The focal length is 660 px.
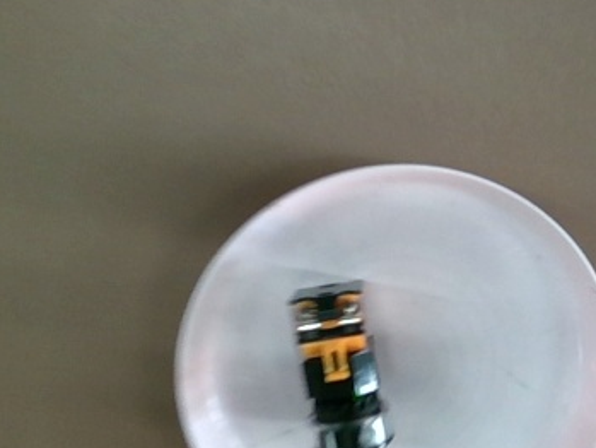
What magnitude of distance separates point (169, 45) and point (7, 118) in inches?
2.93

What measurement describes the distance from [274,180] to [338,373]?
8.5 centimetres

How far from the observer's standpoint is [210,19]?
27.2 cm

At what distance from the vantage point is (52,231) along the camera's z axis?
0.29m

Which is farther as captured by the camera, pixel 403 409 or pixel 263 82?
pixel 403 409

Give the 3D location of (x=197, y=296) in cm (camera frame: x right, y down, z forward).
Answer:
(-4.1, 3.0, 27.5)

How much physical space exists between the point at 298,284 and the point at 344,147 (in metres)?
0.06

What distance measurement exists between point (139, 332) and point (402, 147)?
0.465 ft

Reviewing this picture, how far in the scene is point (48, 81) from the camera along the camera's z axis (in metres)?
0.28

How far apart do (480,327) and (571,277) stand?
1.75 inches

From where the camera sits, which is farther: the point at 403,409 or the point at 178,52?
the point at 403,409

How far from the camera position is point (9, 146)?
0.29 m

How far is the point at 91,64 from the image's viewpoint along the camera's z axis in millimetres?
278

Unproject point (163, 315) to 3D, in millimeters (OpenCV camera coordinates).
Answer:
(-59, 41, 298)

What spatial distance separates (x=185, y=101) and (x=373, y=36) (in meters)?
0.08

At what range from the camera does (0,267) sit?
0.30 m

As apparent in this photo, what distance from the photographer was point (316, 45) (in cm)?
27.1

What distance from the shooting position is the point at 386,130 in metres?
0.28

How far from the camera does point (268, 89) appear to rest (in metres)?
0.28

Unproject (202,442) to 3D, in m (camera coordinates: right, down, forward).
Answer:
(-0.041, 0.095, 0.289)
